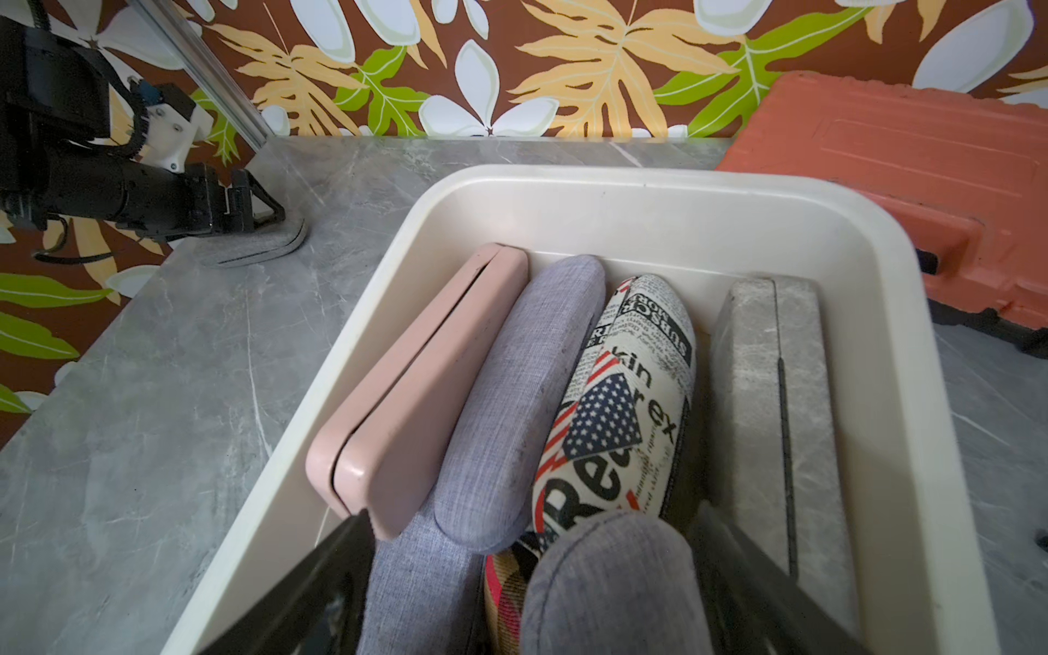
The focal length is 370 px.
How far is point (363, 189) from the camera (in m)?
0.53
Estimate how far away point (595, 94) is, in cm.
46.7
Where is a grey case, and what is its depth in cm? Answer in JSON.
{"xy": [773, 448], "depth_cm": 13.9}
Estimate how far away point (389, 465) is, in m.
0.15
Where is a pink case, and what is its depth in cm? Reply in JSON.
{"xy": [376, 471], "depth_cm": 14.0}
